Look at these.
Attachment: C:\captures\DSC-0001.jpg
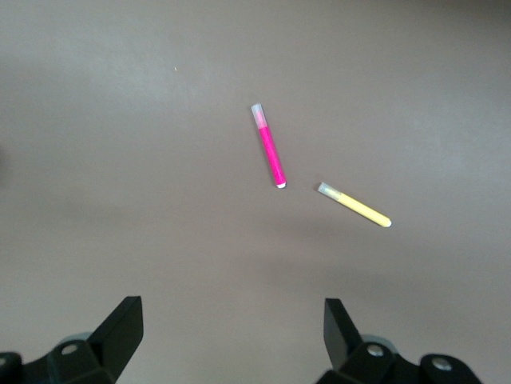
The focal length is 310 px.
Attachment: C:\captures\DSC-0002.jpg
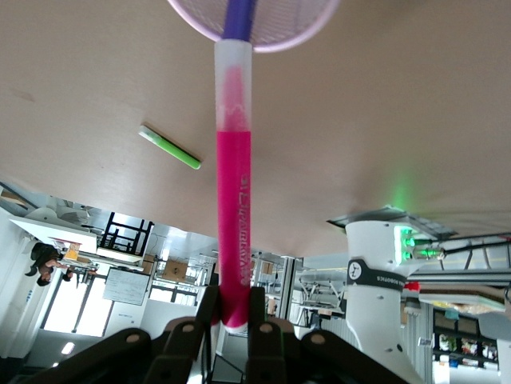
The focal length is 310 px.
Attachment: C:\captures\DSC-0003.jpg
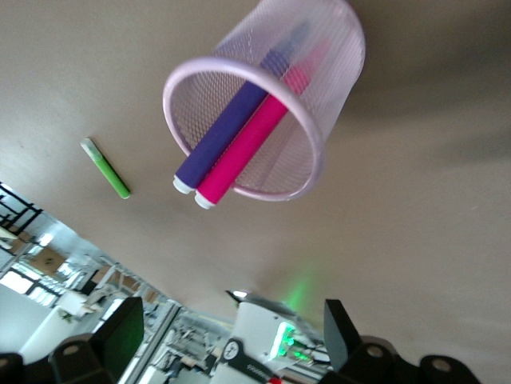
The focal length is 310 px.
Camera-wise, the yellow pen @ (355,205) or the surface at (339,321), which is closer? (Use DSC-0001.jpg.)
the surface at (339,321)

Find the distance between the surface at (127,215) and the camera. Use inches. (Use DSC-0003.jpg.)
The surface at (127,215) sits about 24.4 in away.

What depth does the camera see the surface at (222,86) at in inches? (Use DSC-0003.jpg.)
Around 7.0 in.

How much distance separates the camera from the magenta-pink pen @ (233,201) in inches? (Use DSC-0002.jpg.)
It's roughly 4.6 in from the lens.

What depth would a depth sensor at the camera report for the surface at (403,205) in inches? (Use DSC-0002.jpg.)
Approximately 22.8 in.

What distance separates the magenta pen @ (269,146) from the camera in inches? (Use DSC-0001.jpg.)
Roughly 18.7 in from the viewpoint.

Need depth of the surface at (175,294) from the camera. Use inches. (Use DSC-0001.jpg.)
I'd say 20.7 in.

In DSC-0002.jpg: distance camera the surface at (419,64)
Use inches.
Approximately 10.8 in.

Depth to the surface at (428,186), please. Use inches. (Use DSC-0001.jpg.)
The surface at (428,186) sits about 19.8 in away.

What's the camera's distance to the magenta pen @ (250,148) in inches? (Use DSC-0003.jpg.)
About 5.8 in from the camera.

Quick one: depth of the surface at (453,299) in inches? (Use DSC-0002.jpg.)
I'd say 54.2 in.

